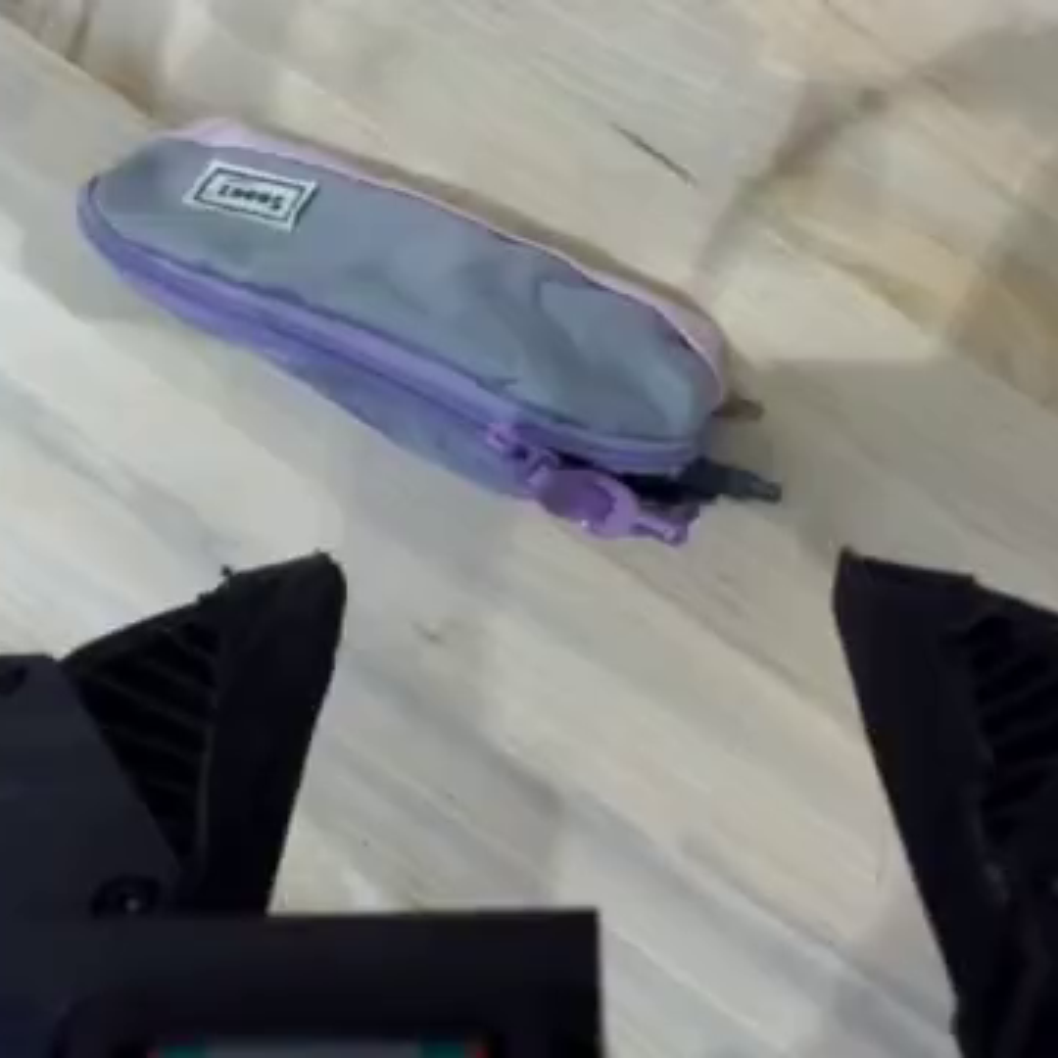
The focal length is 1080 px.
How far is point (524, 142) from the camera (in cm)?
37.1
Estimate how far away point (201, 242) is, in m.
0.327
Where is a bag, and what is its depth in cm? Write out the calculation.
Location: (409, 295)
Edges: (91, 179), (705, 446)
Apparent size = √((705 - 91)² + (446 - 179)²) = 670 px
True size ≈ 21.8 cm
Distance from the camera = focal length · true size / apparent size = 1080 · 21.8 / 670 = 35.1 cm
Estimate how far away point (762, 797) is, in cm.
42.5
